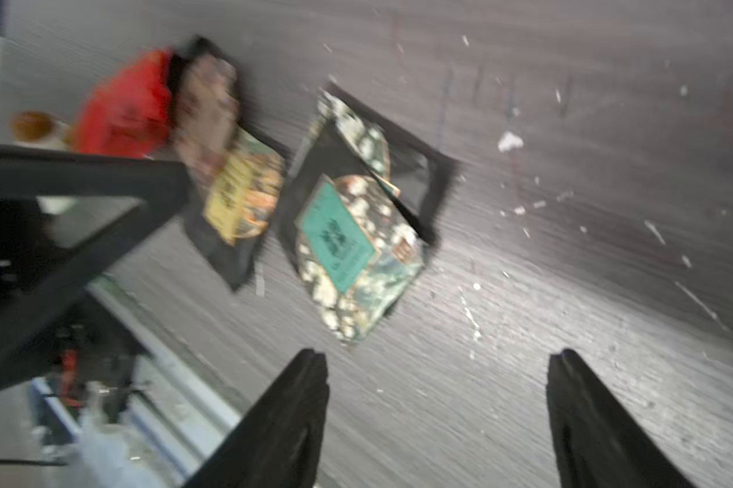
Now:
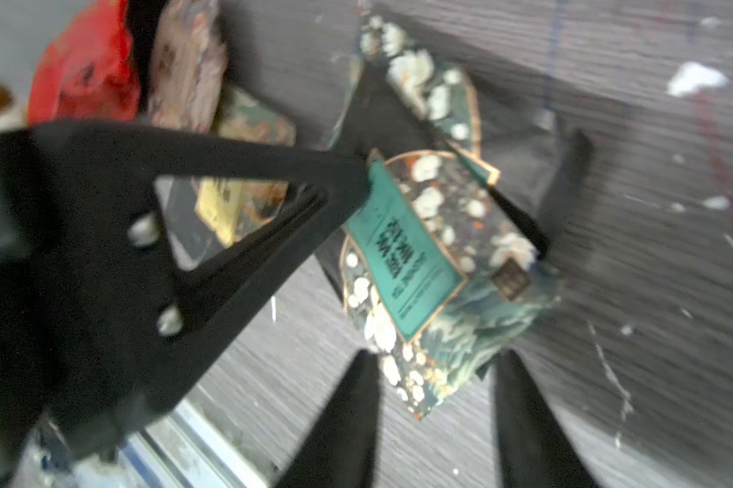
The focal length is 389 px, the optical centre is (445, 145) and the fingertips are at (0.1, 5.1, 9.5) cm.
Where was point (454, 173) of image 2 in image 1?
[374, 190]
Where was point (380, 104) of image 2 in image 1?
[330, 147]
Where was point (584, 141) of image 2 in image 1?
[444, 172]
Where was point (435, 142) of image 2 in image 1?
[363, 171]
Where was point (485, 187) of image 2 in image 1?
[391, 198]
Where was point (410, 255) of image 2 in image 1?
[345, 241]
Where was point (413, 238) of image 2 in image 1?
[346, 230]
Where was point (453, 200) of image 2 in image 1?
[374, 206]
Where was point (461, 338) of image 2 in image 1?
[376, 290]
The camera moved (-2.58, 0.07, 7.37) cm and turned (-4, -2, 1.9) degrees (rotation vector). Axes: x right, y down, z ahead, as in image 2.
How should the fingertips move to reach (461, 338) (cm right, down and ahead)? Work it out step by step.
In image 1: (376, 290)
Lens distortion: small
Corrected for the turn = (376, 290) rotated by (4, 2, -1.9) degrees = (396, 261)
Shift in y = 261 - 338 = -77 px
Pixels from centre = 261 - 145 = 116 px
Depth = (focal length * move down - pixels from centre * move ahead) / shift = (389 * 0.07 - 116 * 7.37) / (-77) = (27.23 - 854.92) / (-77) = -827.69 / (-77) = 10.7 cm
Right of the camera: about 0.5 cm
Down from the camera: about 5.0 cm
Offset = (right, down, depth) - fingertips = (0.5, 5.0, 10.7) - (0.1, 5.1, 9.5) = (0.4, -0.1, 1.2) cm
Is that point where the fingertips would close? maybe
